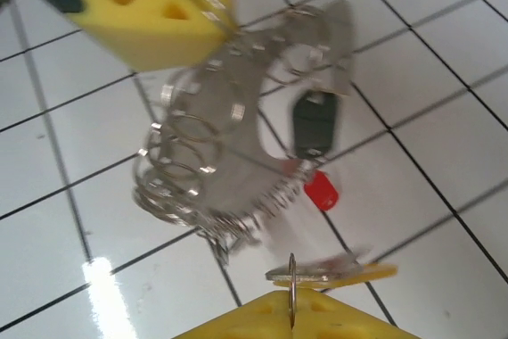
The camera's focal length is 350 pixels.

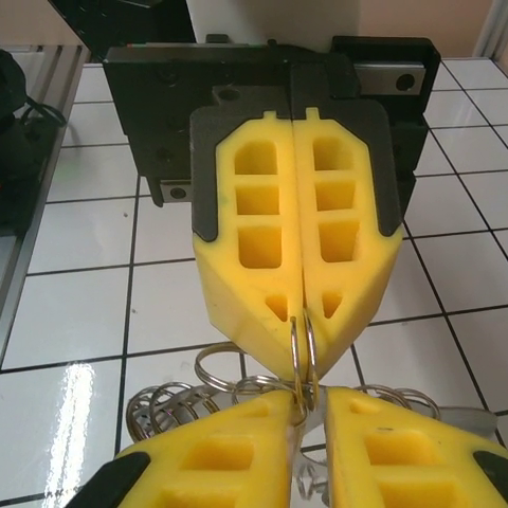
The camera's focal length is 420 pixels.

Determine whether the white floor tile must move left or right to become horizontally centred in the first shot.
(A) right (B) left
(B) left
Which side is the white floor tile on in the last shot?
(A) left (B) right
(A) left
